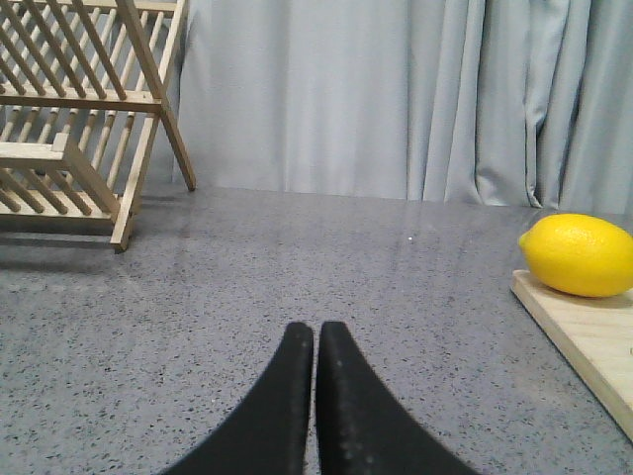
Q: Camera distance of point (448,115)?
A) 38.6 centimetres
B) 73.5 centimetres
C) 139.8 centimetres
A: B
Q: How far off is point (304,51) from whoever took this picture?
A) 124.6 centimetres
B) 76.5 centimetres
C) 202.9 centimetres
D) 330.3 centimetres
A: B
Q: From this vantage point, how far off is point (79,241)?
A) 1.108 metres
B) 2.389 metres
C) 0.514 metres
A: C
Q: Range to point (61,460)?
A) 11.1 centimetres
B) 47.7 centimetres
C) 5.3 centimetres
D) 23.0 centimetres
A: D
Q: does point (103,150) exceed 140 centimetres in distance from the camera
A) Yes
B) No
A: B
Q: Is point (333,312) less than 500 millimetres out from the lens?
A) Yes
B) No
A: A
